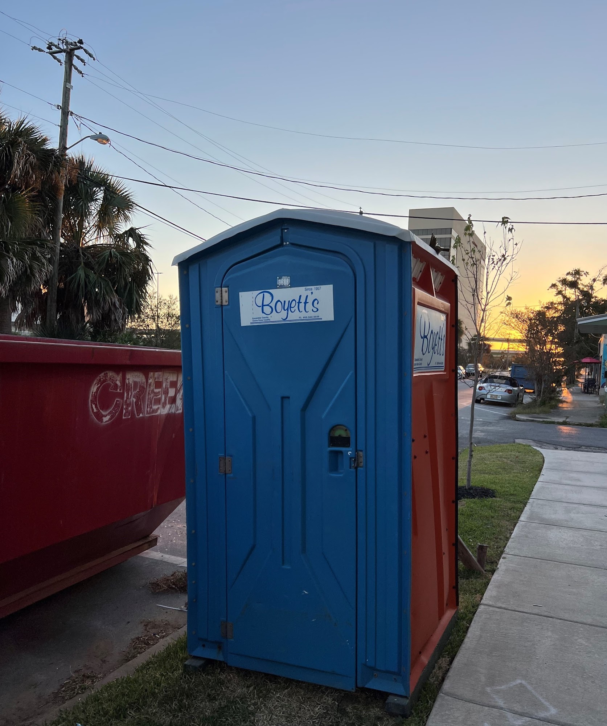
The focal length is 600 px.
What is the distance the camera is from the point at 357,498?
9.50 ft

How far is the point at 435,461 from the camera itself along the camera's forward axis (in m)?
3.36

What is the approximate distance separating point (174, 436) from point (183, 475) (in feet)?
1.29

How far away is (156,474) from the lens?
4.70 meters

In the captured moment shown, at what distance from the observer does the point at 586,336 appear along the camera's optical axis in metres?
44.5

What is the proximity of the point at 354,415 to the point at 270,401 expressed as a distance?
44 centimetres

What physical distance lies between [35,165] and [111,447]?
12208 mm

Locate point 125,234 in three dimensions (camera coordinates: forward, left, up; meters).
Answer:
(16.25, 4.80, 3.46)

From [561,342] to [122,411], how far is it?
3678 centimetres

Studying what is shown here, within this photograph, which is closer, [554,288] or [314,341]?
[314,341]

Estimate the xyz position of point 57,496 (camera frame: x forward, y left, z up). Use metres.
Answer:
(3.73, 1.52, -0.83)

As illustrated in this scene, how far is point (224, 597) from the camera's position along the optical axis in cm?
320

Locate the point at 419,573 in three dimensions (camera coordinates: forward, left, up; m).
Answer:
(3.05, -0.59, -1.07)

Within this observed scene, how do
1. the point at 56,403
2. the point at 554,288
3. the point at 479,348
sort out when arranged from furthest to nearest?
the point at 554,288
the point at 479,348
the point at 56,403

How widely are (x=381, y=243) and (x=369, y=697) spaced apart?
2.24 meters

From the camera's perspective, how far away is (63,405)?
376 cm

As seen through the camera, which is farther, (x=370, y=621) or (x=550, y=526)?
(x=550, y=526)

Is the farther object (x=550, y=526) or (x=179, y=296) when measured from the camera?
(x=550, y=526)

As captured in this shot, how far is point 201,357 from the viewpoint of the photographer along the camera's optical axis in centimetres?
322

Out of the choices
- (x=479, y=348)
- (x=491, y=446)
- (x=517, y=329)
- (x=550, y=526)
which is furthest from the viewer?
(x=517, y=329)

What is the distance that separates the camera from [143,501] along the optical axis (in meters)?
4.55

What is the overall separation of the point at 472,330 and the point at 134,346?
448 inches

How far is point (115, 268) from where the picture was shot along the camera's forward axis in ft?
51.2
